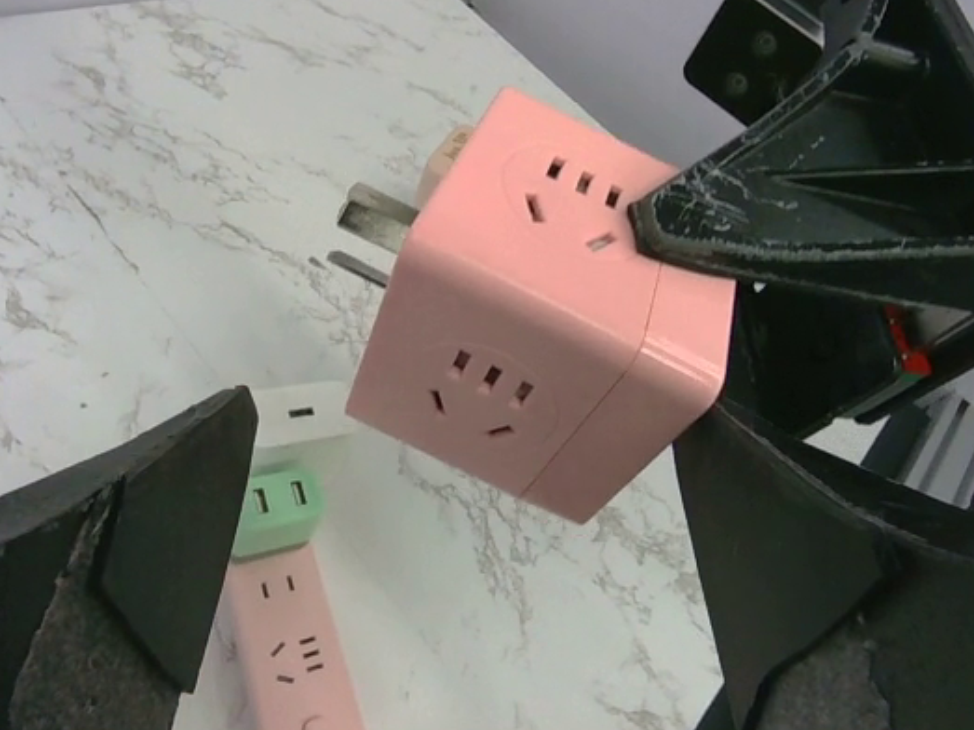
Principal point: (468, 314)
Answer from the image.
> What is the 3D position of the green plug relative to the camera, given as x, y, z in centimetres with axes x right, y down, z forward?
(-8.7, 8.7, 33.7)
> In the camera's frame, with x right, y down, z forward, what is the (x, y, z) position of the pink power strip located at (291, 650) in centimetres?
(-8.4, 15.9, 34.1)
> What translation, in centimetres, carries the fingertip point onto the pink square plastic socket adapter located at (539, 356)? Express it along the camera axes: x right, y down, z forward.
(1.4, -1.1, -2.3)
